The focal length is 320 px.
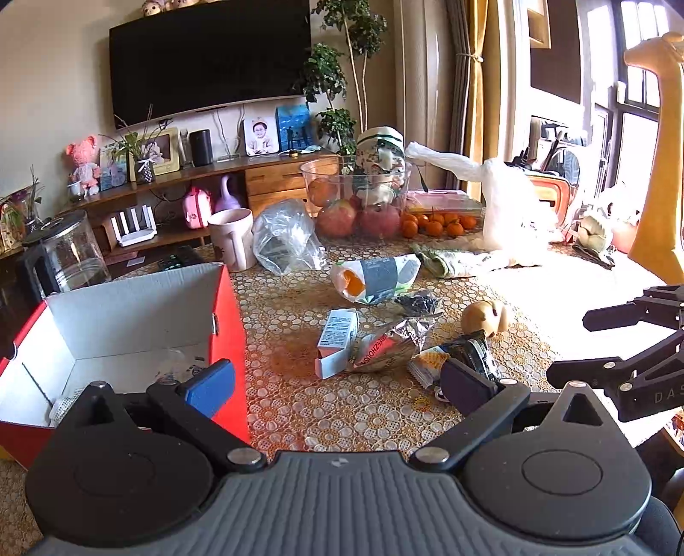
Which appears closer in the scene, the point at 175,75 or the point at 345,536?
the point at 345,536

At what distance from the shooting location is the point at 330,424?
0.944 ft

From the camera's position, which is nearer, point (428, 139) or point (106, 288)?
point (106, 288)

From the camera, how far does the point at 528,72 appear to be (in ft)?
4.16

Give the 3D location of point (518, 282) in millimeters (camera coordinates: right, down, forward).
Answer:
(306, -3, 484)

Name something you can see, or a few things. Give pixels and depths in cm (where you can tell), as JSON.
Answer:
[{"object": "clear bag", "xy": [287, 240]}, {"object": "fruit bowl", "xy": [359, 188], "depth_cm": 60.1}, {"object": "white carton", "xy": [336, 338], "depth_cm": 34.6}, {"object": "foil wrapper", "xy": [385, 349], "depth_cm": 31.6}, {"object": "wrapped snack", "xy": [376, 276], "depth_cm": 41.5}, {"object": "red cardboard box", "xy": [229, 308]}]

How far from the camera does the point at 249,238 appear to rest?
52.4cm

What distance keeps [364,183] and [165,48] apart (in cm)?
164.3

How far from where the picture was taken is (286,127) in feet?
5.76

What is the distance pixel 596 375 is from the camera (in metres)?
0.13

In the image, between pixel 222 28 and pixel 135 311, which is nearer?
pixel 135 311

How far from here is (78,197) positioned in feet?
4.58

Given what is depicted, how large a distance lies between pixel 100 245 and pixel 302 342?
170.1 centimetres

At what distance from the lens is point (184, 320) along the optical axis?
36.1 centimetres

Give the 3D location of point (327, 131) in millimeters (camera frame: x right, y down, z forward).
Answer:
(-61, -879, 1700)

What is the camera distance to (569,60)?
1403 millimetres

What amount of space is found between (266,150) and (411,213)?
1.39 meters

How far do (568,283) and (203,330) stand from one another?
1.975 feet
